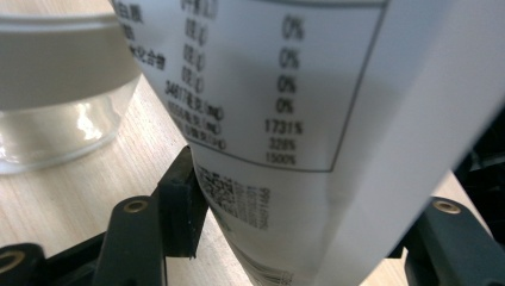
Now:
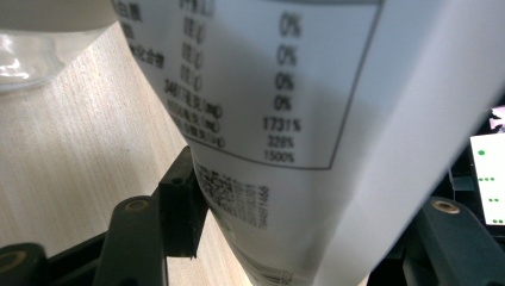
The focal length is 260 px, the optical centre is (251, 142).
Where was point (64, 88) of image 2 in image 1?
[126, 140]
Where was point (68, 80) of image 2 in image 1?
[127, 132]
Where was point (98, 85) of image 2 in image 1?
[150, 130]
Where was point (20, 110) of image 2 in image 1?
[99, 164]
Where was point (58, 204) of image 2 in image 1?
hidden
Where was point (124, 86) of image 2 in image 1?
[171, 125]
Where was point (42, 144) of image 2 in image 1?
[119, 187]
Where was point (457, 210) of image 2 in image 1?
on the gripper
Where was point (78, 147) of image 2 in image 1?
[145, 184]
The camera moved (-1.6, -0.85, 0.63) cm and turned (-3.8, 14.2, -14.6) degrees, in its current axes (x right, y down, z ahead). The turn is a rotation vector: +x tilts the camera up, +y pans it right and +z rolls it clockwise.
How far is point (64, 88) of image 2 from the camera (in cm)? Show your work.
Match in image 1: (126, 140)
Lens distortion: small
Without the rotation = (126, 140) rotated by (3.8, -14.2, 14.6) degrees = (41, 75)
Parallax in x = 41 - 64 = -23 px
Pixels from centre = 41 - 251 = -210 px
Depth = (focal length * move right - pixels from centre * move ahead) / parallax = (260 * (-1.6) - (-210) * 0.63) / (-23) = (-416 - (-132.3)) / (-23) = -283.7 / (-23) = 12.3 cm
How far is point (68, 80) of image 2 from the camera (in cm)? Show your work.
Match in image 1: (127, 132)
Lens distortion: small
Without the rotation = (127, 132) rotated by (3.8, -14.2, 14.6) degrees = (45, 66)
Parallax in x = 45 - 68 = -23 px
Pixels from centre = 45 - 251 = -206 px
Depth = (focal length * move right - pixels from centre * move ahead) / parallax = (260 * (-1.6) - (-206) * 0.63) / (-23) = (-416 - (-129.78)) / (-23) = -286.22 / (-23) = 12.4 cm
